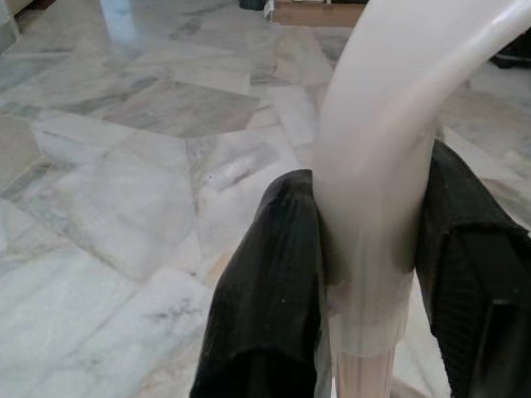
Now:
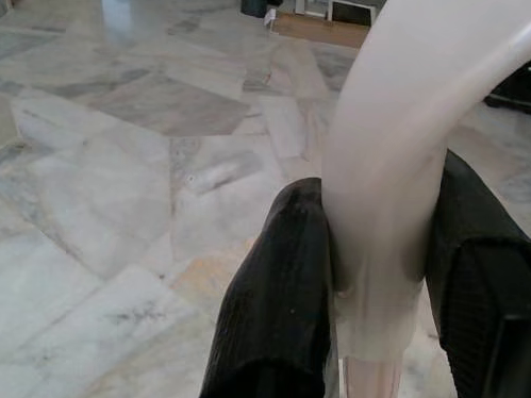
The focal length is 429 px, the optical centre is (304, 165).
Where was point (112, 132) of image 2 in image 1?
[129, 141]
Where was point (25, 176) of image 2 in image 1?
[53, 193]
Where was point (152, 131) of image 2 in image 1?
[168, 135]
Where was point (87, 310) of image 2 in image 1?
[127, 313]
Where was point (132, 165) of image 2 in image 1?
[152, 171]
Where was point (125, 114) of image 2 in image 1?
[139, 122]
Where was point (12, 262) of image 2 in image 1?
[52, 275]
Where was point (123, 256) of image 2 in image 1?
[155, 259]
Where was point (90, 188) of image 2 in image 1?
[116, 198]
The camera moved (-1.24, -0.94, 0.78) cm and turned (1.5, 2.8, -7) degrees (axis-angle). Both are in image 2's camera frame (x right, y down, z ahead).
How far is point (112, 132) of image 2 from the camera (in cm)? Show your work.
Same point in image 1: (129, 141)
Lens distortion: small
Without the rotation = (129, 141) rotated by (-1.5, -2.8, 7) degrees = (108, 129)
Parallax in x = 108 − 112 = -4 px, too small to triangulate
Estimated depth ≈ 121.3 cm
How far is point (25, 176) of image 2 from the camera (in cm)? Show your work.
Same point in image 1: (53, 193)
Lens distortion: small
Without the rotation = (53, 193) rotated by (-1.5, -2.8, 7) degrees = (21, 172)
Parallax in x = 21 − 25 = -4 px, too small to triangulate
Estimated depth ≈ 103.1 cm
